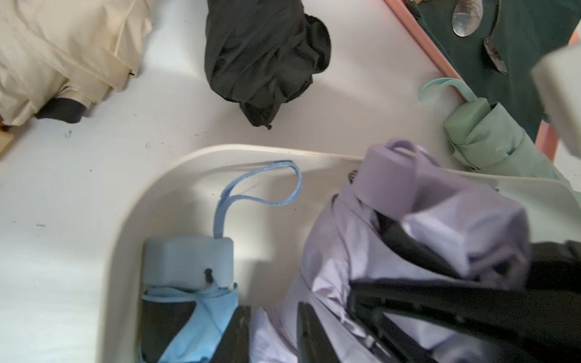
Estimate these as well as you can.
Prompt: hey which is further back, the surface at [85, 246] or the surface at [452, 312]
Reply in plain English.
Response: It would be the surface at [85, 246].

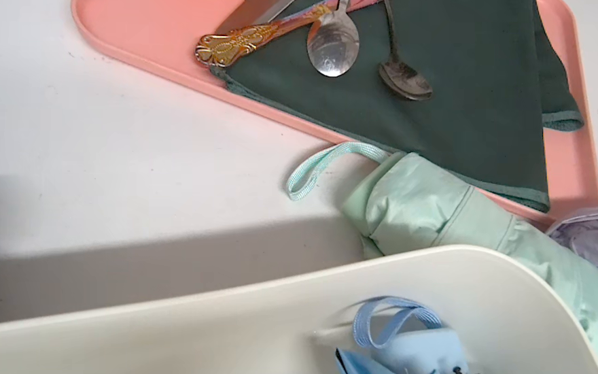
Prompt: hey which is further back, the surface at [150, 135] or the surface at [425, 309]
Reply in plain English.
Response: It would be the surface at [150, 135].

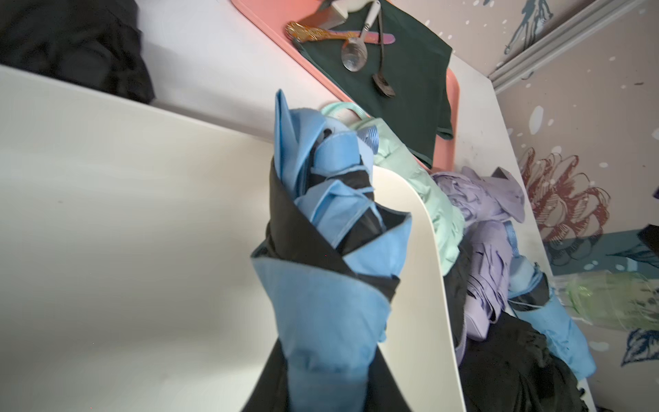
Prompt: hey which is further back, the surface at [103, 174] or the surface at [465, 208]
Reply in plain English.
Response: It would be the surface at [465, 208].

